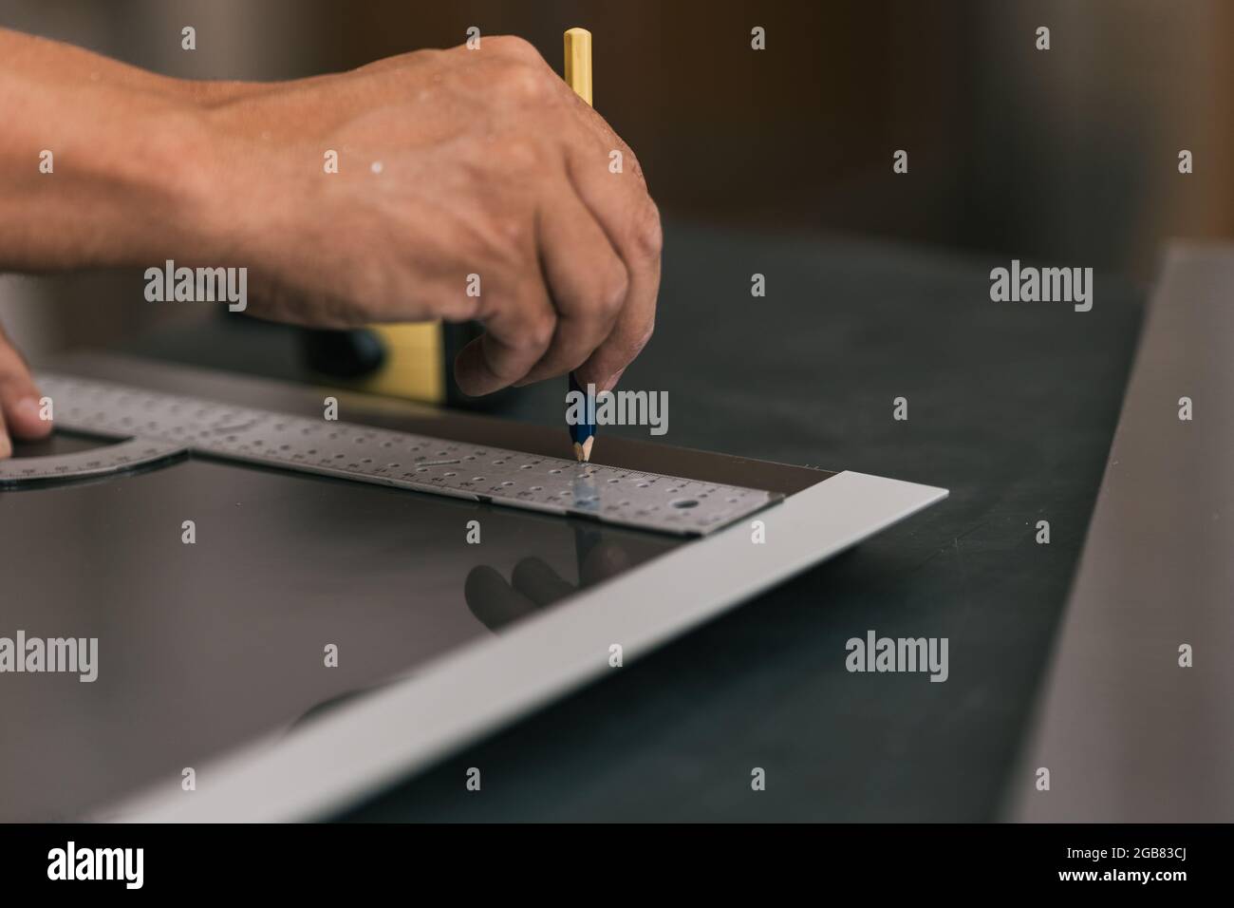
Q: Is pixel (46, 537) or pixel (1187, 712) the nearer one?
A: Pixel (1187, 712).
Q: 10 in: is the yellow pencil @ (584, 91) farther than that from the camera? Return a boolean.
A: true
Q: Depth to pixel (370, 122), please. Use inches.
A: Close to 22.2 in.
Q: How far back from the lens is pixel (390, 139)? Use inches.
A: Maybe 22.2 in.
Q: Work out how far pixel (390, 139) is from the yellow pencil @ (584, 91). Use inches.
A: They're about 2.8 in apart.
